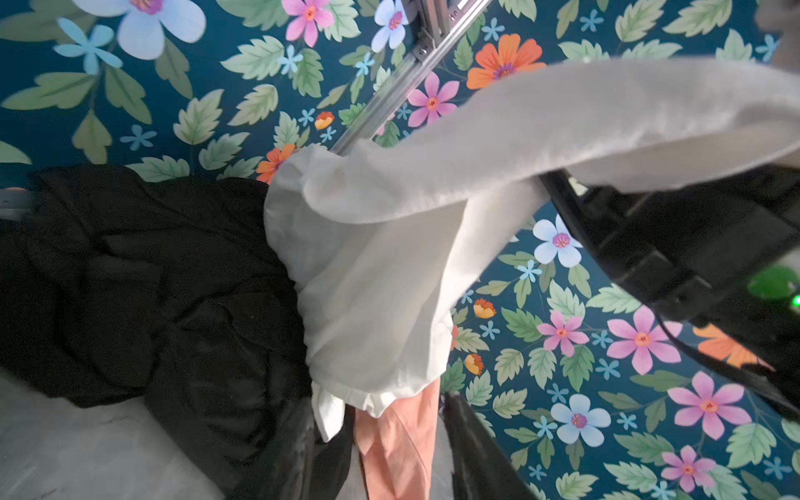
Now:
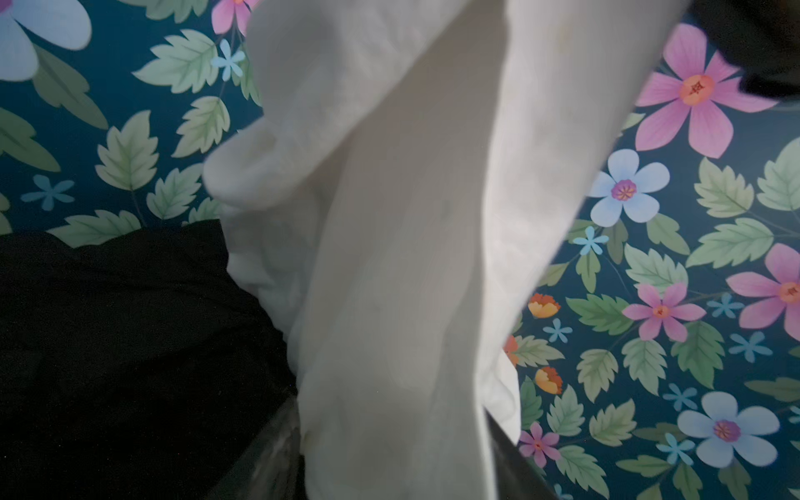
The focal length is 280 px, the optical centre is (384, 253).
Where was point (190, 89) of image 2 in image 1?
[256, 77]
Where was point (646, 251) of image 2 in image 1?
[564, 288]
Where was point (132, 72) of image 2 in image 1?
[220, 61]
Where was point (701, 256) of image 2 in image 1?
[597, 301]
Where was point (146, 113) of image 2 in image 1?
[221, 90]
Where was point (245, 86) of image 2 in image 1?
[296, 80]
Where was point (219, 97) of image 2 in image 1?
[274, 86]
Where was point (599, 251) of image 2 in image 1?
[533, 280]
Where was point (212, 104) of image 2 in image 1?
[268, 90]
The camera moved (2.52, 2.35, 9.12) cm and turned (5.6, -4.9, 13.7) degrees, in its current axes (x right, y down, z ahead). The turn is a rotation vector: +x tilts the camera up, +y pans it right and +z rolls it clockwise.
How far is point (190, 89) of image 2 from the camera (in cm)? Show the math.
In image 1: (256, 77)
Lens distortion: small, but non-square pixels can throw off triangulation
Depth by eye ≈ 26.3 cm
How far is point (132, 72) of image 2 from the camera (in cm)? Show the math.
In image 1: (220, 61)
Lens distortion: small, but non-square pixels can throw off triangulation
Depth by eye ≈ 22.4 cm
